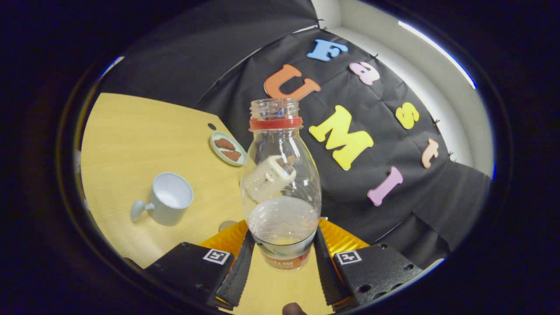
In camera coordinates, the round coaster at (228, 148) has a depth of 65.5 centimetres.
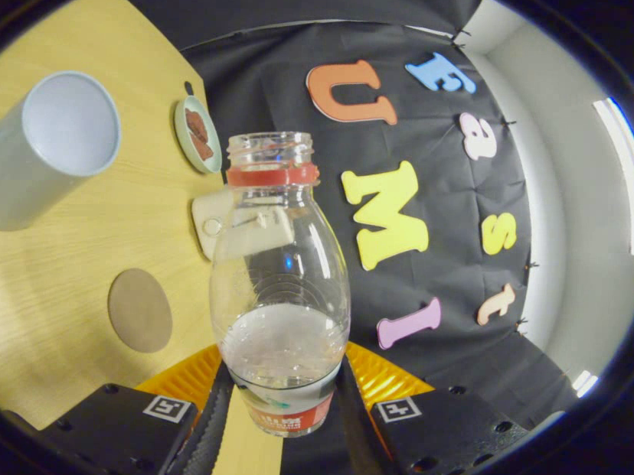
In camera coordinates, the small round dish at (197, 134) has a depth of 50.8 centimetres.
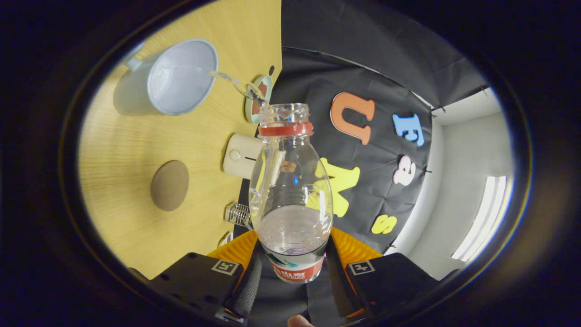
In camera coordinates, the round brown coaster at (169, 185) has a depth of 22.2 centimetres.
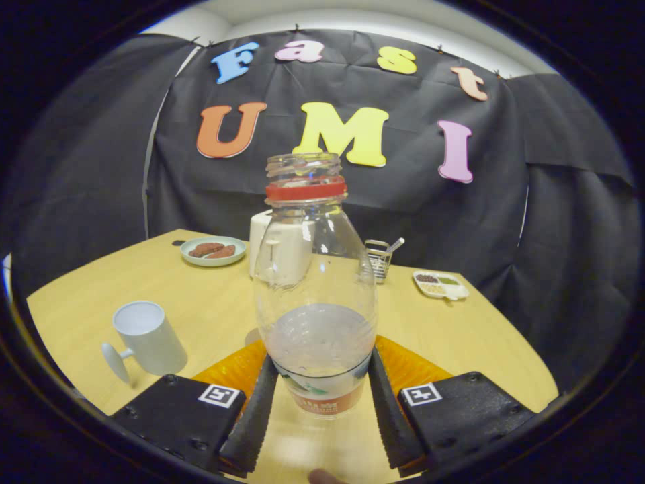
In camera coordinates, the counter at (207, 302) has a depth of 38.2 centimetres.
